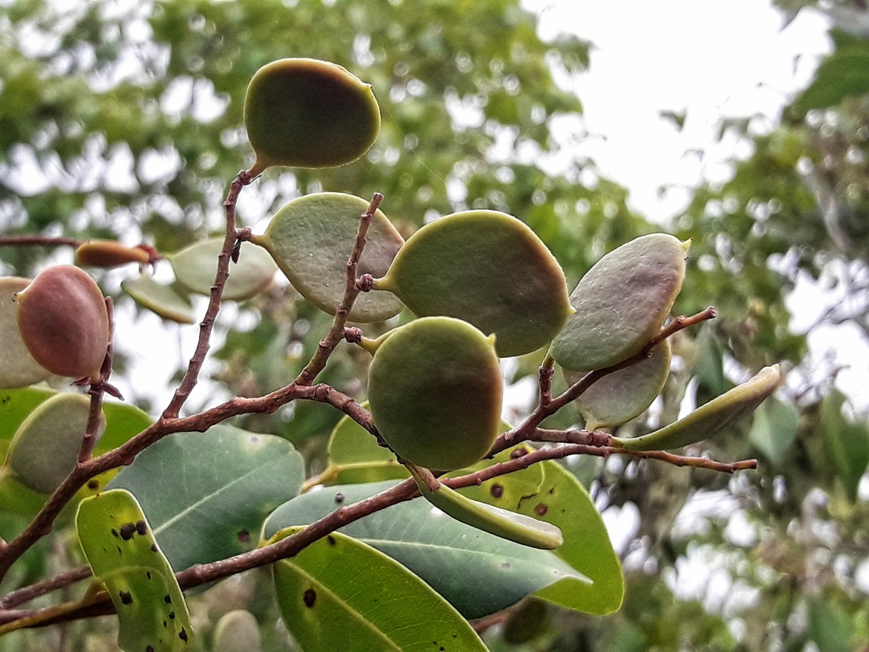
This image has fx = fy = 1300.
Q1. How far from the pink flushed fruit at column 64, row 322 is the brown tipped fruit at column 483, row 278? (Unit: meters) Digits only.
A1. 0.07

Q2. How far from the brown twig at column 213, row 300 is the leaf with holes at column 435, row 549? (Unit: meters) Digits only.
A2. 0.06

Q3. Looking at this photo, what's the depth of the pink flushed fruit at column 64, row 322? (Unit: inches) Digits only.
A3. 8

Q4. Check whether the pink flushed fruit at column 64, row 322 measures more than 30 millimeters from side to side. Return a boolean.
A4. false

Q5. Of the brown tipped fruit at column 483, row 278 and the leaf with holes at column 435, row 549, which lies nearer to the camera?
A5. brown tipped fruit

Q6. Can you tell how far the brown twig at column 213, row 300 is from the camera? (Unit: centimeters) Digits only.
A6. 21

